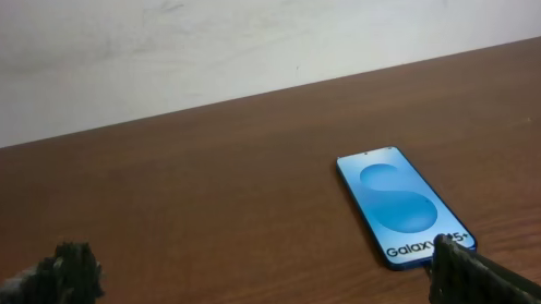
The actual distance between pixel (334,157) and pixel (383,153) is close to 5.8 centimeters.
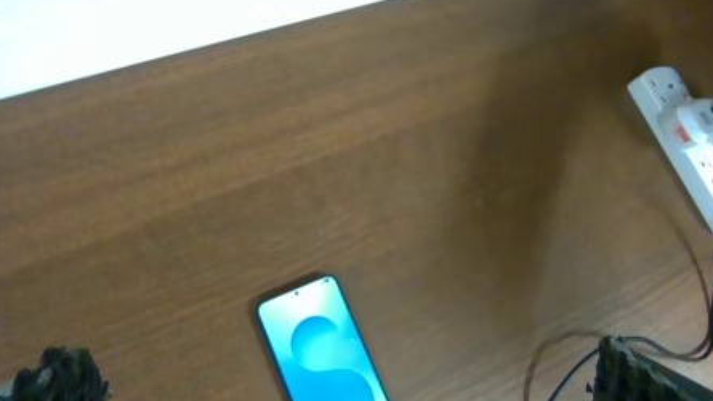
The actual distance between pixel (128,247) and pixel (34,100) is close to 16.0 centimeters.
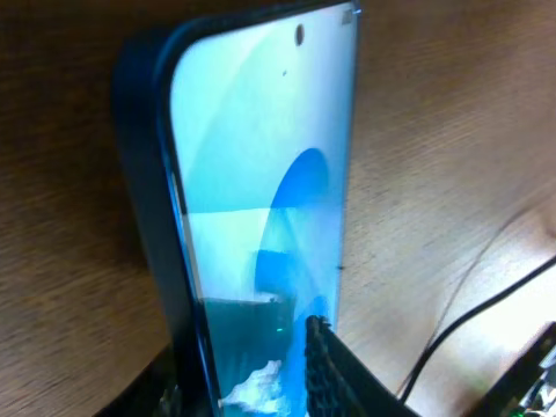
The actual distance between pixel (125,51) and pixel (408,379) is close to 26.6 centimeters.
